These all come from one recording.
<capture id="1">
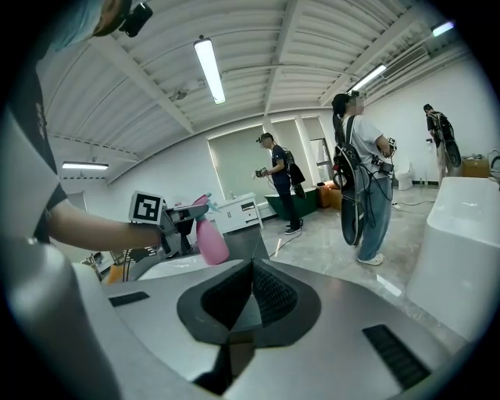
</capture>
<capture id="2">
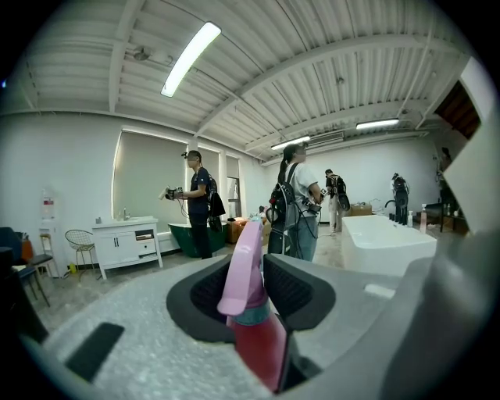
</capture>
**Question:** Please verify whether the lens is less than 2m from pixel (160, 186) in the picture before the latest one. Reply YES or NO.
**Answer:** NO

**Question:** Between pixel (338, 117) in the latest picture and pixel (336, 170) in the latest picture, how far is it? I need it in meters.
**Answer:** 1.80

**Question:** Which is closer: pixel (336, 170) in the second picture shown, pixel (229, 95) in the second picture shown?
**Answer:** pixel (229, 95) in the second picture shown

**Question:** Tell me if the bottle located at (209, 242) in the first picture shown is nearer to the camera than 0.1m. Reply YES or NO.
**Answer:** NO

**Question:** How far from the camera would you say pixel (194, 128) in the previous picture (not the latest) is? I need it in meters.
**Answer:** 2.63

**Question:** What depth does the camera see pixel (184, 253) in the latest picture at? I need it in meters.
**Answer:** 2.12

